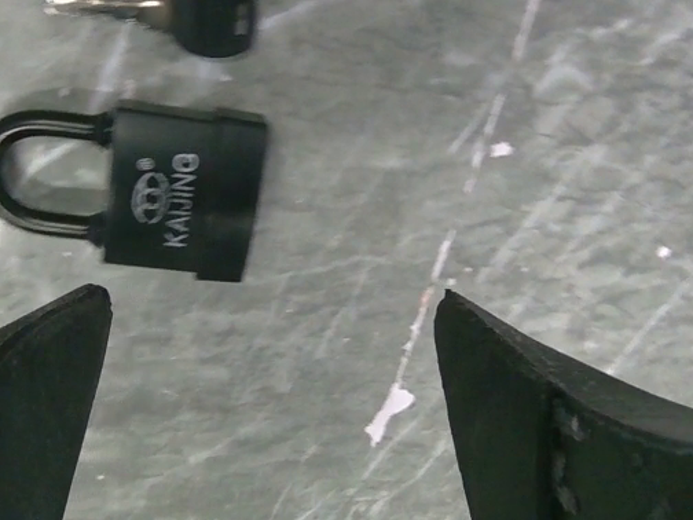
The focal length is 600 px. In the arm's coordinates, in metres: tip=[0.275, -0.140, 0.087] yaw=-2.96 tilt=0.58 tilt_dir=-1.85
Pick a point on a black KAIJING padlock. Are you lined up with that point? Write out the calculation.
Black KAIJING padlock: at (178, 219)
Spot straight below the gripper: (236, 230)
Gap right in the image ≈ -0.018 m
Gap up in the image ≈ 0.005 m
Image right, in the arm's axes = (cos(yaw), sin(yaw)) = (cos(-2.96), sin(-2.96)) = (-0.984, -0.181)
Image up, in the arm's axes = (-sin(yaw), cos(yaw)) = (0.181, -0.984)
Move = gap right · image right + gap up · image up = -0.018 · (-0.984, -0.181) + 0.005 · (0.181, -0.984) = (0.019, -0.002) m
New position = tip + move = (0.275, -0.140) + (0.019, -0.002) = (0.294, -0.142) m
Length of the move = √(0.019² + (-0.002)²) = 0.019 m
Lined up (within 0.02 m)? 0.019 < 0.02, so yes
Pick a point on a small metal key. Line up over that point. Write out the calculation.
Small metal key: at (205, 11)
Spot straight below the gripper: (236, 230)
Gap right in the image ≈ -0.004 m
Gap up in the image ≈ 0.067 m
Image right, in the arm's axes = (cos(yaw), sin(yaw)) = (cos(-2.96), sin(-2.96)) = (-0.984, -0.181)
Image up, in the arm's axes = (-sin(yaw), cos(yaw)) = (0.181, -0.984)
Move = gap right · image right + gap up · image up = -0.004 · (-0.984, -0.181) + 0.067 · (0.181, -0.984) = (0.016, -0.065) m
New position = tip + move = (0.275, -0.140) + (0.016, -0.065) = (0.291, -0.205) m
Length of the move = √(0.016² + (-0.065)²) = 0.067 m
Lined up to begin with (within 0.02 m)? 0.067 ≥ 0.02, so no
